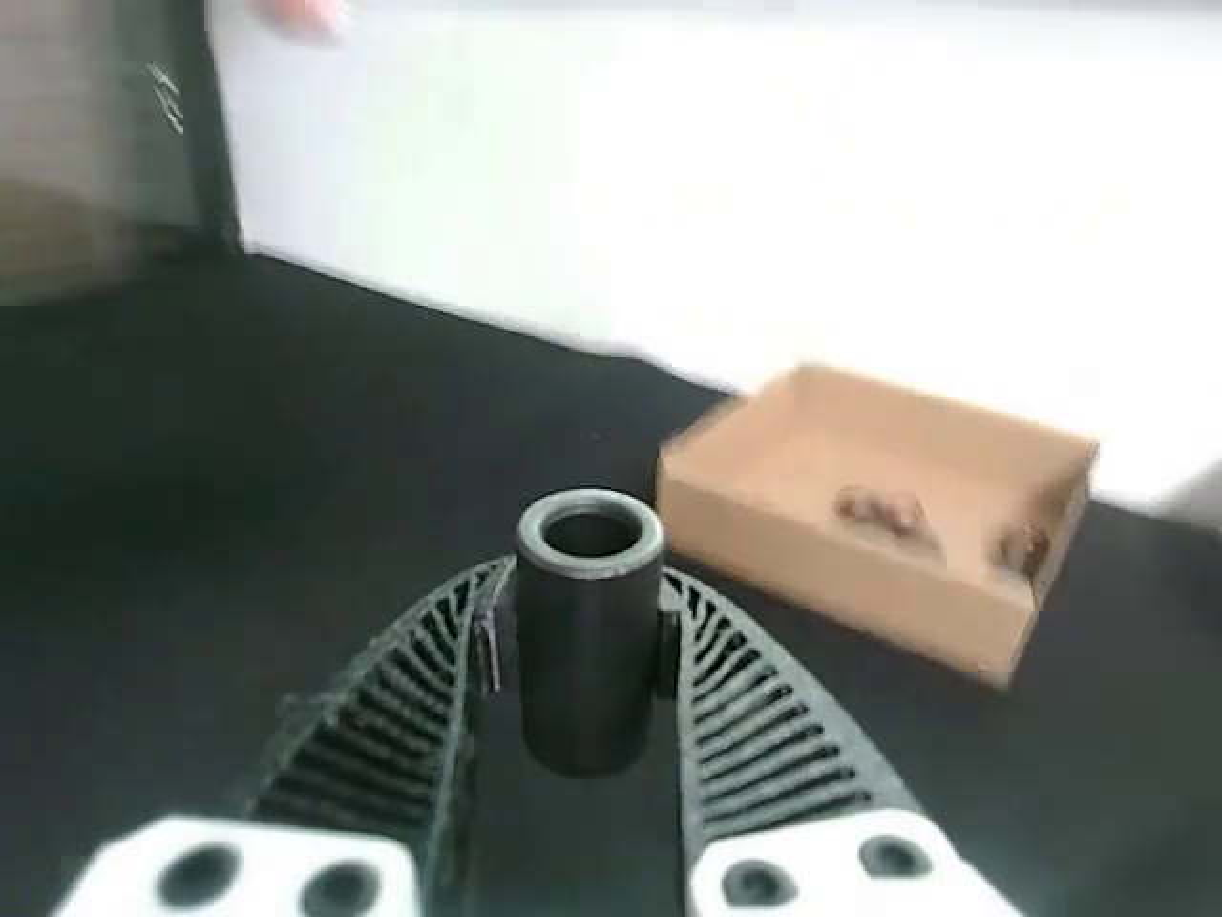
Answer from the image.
Question: Do you know how wide the dark sleeve at (589, 660) is? Tell me briefly.
Answer: The span of the dark sleeve at (589, 660) from edge to edge is 19 millimeters.

Question: Can you estimate how long the dark sleeve at (589, 660) is? Tell me briefly.
Answer: The length of the dark sleeve at (589, 660) is about 41 millimeters.

Question: Find the depth of the dark sleeve at (589, 660). Tell me briefly.
Answer: The distance between the lens and the dark sleeve at (589, 660) is 113 millimeters.

